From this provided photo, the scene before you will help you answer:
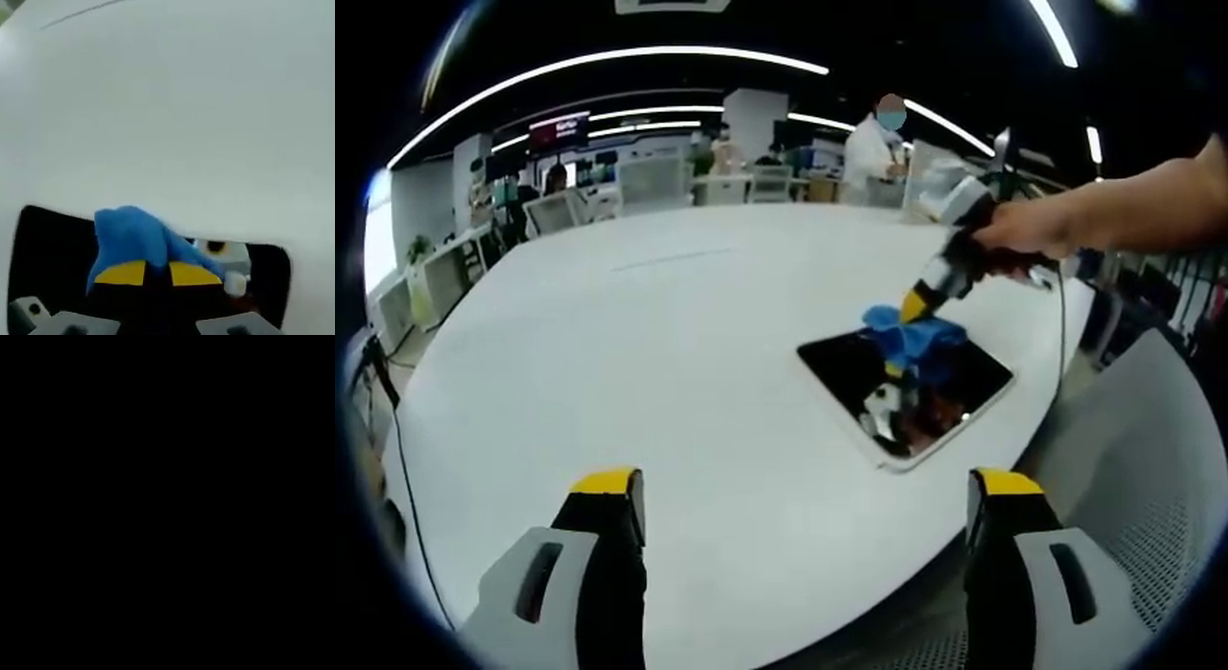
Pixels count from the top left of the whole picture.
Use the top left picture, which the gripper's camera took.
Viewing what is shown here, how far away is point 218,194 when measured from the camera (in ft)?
0.482

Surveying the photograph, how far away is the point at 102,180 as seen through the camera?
17.0 cm

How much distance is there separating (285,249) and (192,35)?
228 mm

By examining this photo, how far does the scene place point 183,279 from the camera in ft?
0.303

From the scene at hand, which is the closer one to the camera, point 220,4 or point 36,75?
point 220,4

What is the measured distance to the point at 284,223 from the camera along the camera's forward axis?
0.129m

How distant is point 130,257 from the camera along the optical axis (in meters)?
0.111

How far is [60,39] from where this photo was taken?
28.3cm

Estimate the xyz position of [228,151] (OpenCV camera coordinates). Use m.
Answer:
(0.046, -0.012, 0.156)

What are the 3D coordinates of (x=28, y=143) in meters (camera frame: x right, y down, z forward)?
(-0.159, -0.028, 0.208)

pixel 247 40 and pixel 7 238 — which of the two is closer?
pixel 7 238

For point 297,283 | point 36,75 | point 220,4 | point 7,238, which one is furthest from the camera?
point 36,75

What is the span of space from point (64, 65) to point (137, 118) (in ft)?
0.535

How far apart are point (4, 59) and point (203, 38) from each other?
0.450 m

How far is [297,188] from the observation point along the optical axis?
0.444 feet

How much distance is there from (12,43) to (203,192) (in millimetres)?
569

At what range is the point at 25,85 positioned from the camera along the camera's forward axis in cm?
25.7
